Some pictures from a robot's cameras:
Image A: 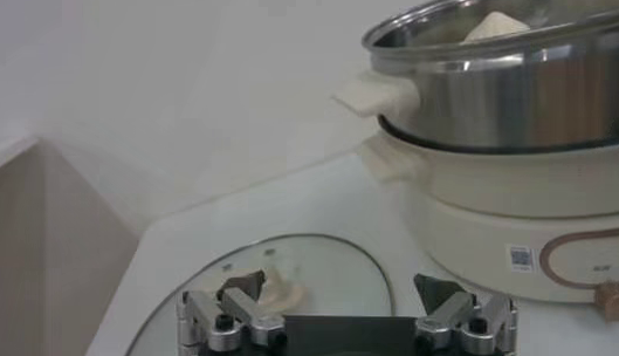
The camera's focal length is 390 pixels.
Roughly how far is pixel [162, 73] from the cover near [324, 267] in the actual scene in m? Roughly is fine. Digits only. 0.38
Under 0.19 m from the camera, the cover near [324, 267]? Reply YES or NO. NO
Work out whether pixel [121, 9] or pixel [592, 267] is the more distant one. pixel [121, 9]
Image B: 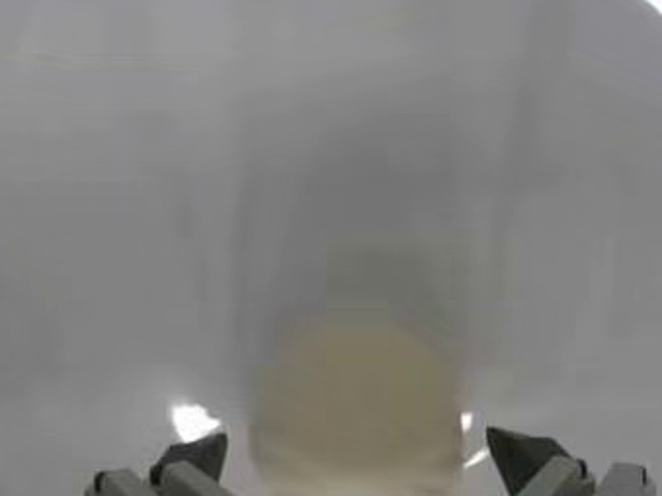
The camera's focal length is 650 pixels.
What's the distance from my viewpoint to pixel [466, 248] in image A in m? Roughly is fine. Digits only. 0.33
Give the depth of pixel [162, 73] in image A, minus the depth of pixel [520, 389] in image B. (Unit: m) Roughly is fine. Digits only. 0.35
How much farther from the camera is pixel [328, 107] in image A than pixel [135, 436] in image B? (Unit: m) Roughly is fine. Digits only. 0.41
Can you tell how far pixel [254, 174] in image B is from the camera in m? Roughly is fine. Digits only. 0.24
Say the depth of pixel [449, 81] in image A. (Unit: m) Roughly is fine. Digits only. 0.25
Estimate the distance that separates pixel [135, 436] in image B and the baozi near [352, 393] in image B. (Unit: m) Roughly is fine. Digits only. 0.09
